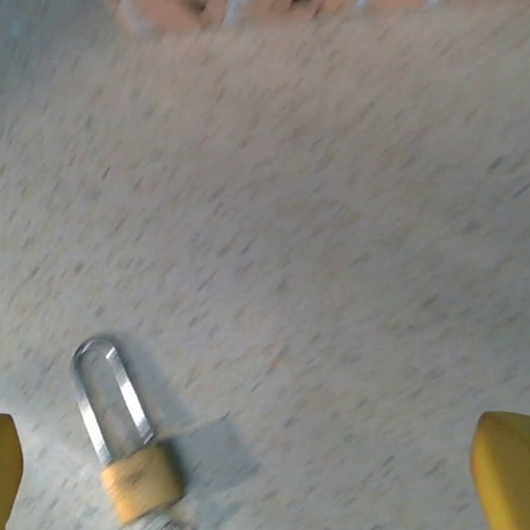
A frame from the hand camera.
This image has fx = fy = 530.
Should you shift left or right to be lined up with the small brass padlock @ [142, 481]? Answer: The answer is left.
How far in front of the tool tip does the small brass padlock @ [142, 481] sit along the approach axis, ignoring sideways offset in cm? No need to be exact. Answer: The small brass padlock @ [142, 481] is 9 cm ahead.
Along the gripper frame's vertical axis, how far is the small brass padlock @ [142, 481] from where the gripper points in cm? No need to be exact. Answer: Roughly 11 cm down.
